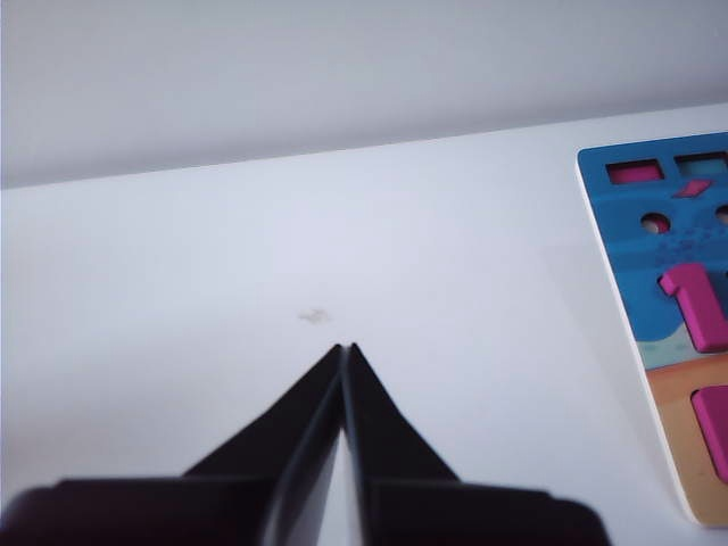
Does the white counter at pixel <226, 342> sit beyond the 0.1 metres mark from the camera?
yep
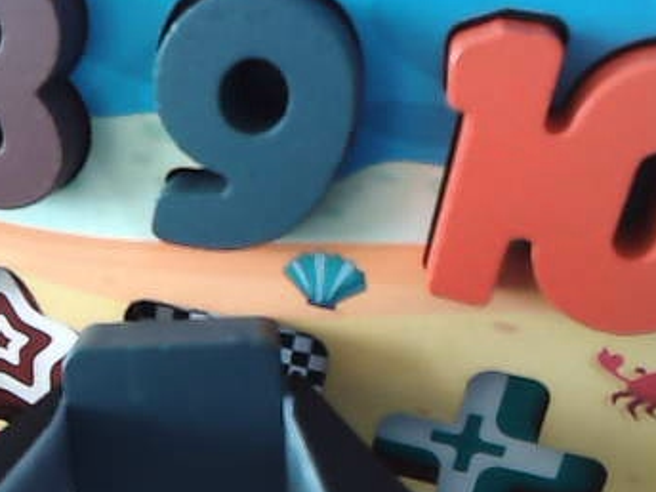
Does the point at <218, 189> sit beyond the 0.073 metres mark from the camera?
yep
